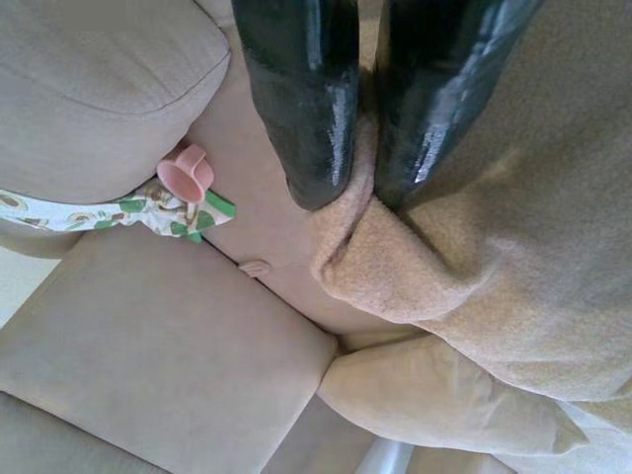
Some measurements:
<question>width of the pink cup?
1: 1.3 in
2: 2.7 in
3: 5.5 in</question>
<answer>2</answer>
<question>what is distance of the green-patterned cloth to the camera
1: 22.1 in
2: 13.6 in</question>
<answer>1</answer>
